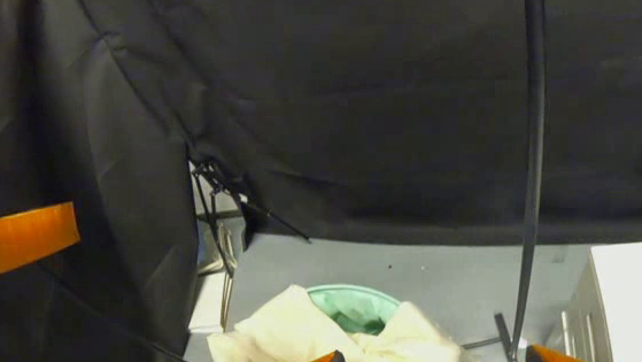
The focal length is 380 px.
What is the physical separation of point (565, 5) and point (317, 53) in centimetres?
59.0

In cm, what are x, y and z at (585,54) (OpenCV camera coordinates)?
(56.9, -33.9, 61.3)

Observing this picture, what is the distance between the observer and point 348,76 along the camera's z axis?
86.9 centimetres

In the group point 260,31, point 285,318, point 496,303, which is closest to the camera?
point 285,318

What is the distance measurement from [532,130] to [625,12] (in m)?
0.572

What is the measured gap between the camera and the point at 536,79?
0.295 meters

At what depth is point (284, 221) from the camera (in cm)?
138.5

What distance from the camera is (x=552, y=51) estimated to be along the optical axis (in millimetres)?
642

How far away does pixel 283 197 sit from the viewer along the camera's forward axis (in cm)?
129.0

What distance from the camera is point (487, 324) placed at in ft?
3.063

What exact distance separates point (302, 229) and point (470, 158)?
28.51 inches

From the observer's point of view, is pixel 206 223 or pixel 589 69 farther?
pixel 206 223

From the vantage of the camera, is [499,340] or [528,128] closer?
[528,128]

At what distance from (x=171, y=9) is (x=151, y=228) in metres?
0.776

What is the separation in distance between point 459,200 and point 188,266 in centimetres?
101.8

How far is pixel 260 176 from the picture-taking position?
49.02 inches

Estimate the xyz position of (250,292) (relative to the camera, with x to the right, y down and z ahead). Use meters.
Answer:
(-0.287, 0.468, 1.319)

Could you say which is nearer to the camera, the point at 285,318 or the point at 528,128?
the point at 528,128

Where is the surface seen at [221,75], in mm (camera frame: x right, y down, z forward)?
(-303, -336, 986)

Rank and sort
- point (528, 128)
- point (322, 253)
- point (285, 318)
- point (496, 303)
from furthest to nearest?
point (322, 253), point (496, 303), point (285, 318), point (528, 128)

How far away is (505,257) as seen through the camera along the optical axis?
1.085 metres

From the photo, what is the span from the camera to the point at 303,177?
118.4 centimetres

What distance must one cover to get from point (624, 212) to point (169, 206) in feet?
5.099
